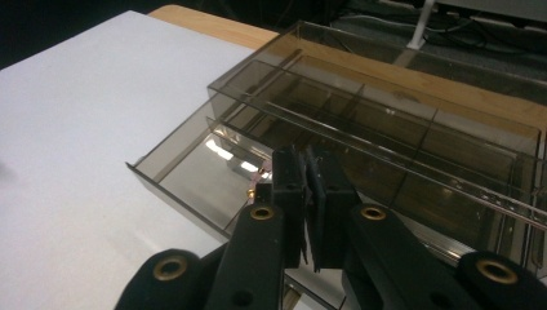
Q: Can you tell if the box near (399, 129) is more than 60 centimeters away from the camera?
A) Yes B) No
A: B
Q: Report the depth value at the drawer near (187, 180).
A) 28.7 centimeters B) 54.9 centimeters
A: A
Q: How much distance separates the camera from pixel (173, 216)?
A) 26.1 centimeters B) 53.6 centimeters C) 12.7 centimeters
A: A
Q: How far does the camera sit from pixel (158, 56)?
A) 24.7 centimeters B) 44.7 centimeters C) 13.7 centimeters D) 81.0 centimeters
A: B
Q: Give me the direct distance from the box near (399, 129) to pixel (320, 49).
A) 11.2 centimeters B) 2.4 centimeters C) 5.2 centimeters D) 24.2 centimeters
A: A
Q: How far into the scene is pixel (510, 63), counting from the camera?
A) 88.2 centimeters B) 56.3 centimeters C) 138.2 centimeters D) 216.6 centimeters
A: C
